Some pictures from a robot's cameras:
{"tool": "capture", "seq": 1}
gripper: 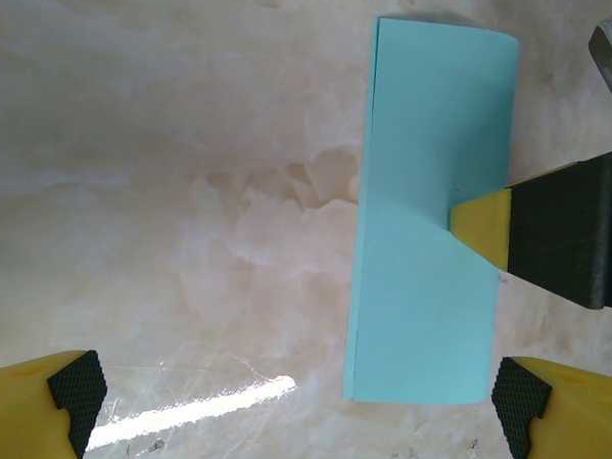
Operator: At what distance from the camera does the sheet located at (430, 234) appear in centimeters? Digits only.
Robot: 21.3
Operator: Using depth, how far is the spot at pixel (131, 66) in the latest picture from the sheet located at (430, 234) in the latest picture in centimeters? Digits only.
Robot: 15.8
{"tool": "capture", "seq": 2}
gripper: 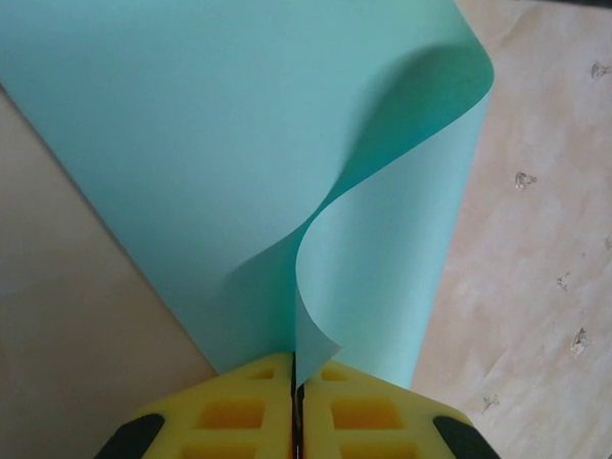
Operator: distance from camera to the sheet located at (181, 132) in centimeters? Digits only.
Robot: 7.2
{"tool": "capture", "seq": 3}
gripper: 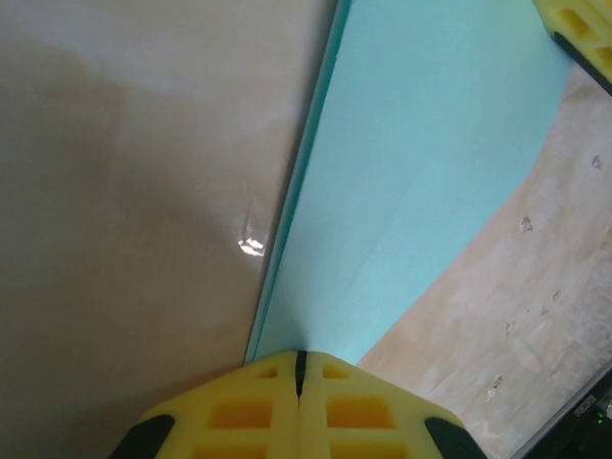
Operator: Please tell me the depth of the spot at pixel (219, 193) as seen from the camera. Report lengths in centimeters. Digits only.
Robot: 6.6
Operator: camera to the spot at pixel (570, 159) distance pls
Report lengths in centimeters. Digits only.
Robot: 15.2
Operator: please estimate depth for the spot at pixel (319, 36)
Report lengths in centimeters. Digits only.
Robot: 6.6
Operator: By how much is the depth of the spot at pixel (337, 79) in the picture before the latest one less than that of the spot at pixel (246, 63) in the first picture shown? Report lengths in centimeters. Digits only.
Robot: 7.2
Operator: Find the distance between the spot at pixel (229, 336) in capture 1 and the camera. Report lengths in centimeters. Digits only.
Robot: 16.2
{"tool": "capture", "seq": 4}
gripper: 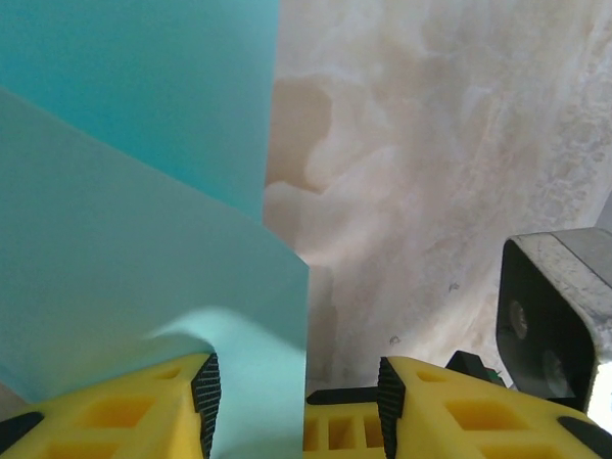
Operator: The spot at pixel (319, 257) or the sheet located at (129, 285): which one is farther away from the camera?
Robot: spot at pixel (319, 257)
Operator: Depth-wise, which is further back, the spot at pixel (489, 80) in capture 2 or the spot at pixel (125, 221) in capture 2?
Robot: spot at pixel (489, 80) in capture 2
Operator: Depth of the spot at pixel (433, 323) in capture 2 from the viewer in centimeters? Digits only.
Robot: 12.3
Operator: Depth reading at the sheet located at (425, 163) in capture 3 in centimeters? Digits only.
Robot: 9.5
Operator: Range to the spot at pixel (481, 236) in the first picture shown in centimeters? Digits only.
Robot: 18.4
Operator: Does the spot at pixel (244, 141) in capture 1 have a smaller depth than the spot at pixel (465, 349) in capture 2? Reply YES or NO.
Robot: NO.
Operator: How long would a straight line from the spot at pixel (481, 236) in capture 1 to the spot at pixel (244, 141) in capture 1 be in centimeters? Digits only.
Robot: 11.4
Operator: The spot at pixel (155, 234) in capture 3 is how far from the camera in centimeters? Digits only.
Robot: 6.1
